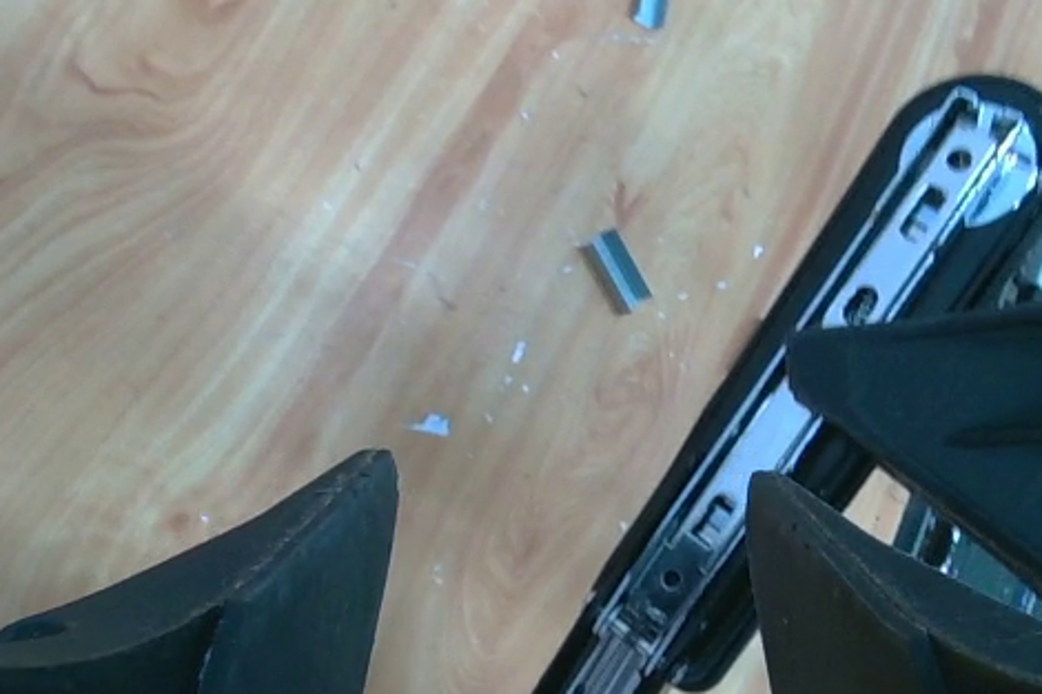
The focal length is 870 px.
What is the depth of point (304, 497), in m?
0.12
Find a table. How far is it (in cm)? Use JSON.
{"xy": [114, 167], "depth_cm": 25.2}
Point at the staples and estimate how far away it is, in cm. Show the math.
Location: (617, 267)
Edge pixels: (595, 235), (635, 306)
Apparent size = sqrt((635 - 595)^2 + (306 - 235)^2) = 81 px
True size ≈ 3.2 cm
Distance = focal length * true size / apparent size = 870 * 3.2 / 81 = 34.4 cm
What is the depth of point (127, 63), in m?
0.26
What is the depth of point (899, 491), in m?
0.41
